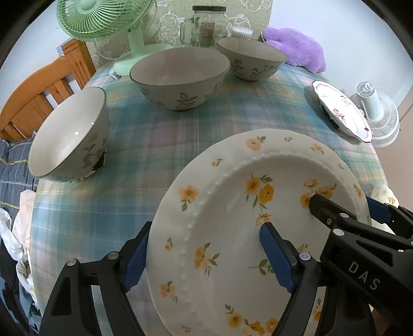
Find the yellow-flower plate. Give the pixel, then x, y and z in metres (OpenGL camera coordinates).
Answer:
(232, 207), at (0.018, -0.020, -0.117)

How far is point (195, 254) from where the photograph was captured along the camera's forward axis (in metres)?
0.098

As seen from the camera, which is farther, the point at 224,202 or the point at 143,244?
the point at 224,202

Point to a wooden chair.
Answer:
(41, 95)

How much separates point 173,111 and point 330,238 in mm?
226

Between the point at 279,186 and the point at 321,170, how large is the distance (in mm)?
43

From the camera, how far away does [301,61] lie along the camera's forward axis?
0.983 ft

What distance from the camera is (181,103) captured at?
0.541 ft

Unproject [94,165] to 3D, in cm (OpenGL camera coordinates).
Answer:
(-12.7, 1.7, -14.5)

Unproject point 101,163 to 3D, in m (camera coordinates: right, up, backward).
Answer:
(-0.134, 0.021, -0.167)

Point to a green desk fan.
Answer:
(103, 20)

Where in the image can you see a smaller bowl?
(69,136)

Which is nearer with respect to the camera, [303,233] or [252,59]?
[303,233]

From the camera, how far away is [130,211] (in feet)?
0.487

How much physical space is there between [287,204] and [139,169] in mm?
157

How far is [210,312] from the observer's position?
86 mm

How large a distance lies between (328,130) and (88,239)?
395 mm

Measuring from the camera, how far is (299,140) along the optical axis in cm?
11.9

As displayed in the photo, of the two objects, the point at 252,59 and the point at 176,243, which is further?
the point at 252,59

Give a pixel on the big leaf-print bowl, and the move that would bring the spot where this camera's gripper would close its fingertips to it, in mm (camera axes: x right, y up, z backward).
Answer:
(180, 77), offset (-41, 188, -67)

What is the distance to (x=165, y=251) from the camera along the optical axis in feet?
0.293

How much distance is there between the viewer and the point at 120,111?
0.208 m
